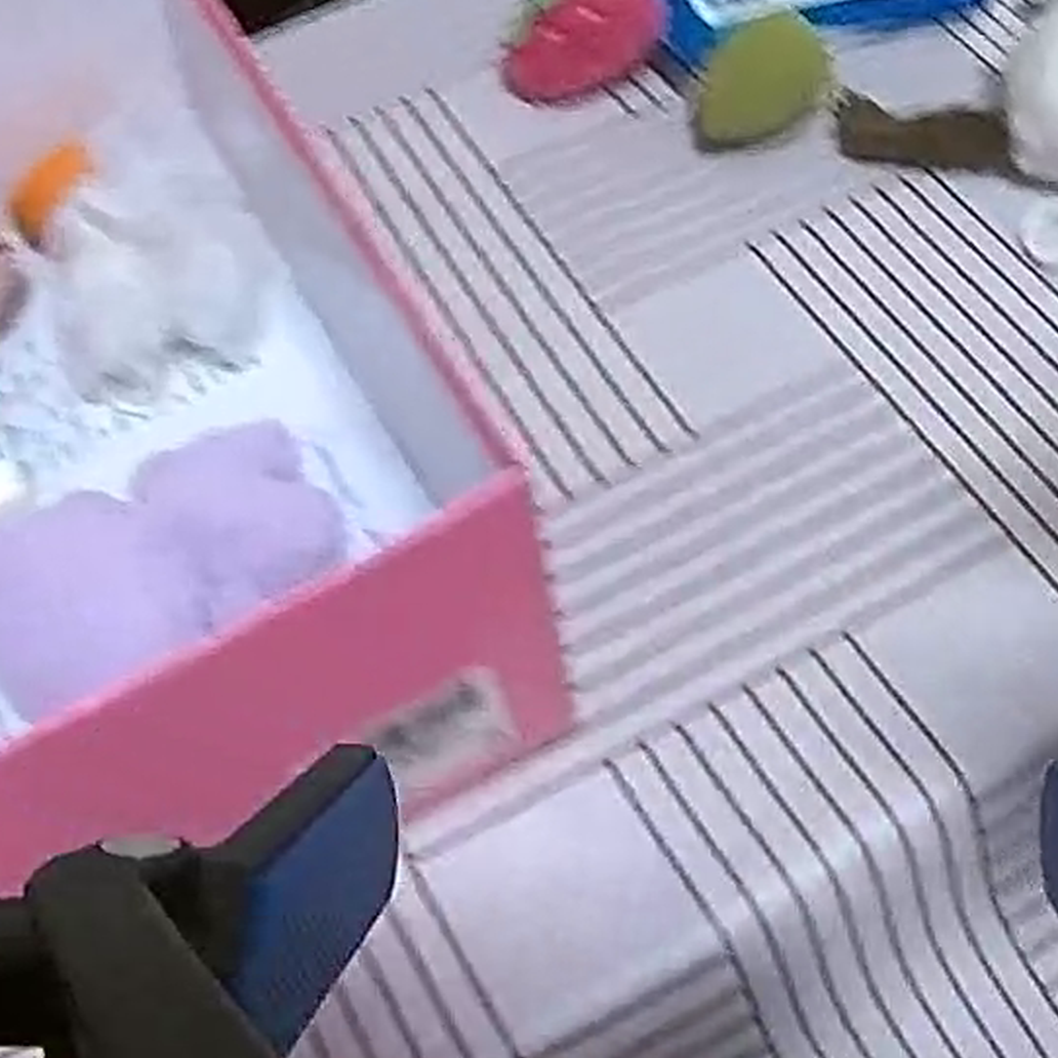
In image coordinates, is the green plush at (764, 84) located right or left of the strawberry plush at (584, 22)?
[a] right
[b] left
[a] right
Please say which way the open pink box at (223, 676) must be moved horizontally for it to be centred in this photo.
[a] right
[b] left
[a] right
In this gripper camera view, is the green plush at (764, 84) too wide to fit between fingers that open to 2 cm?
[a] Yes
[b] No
[a] Yes
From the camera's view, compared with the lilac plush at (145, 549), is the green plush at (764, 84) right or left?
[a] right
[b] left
[a] right
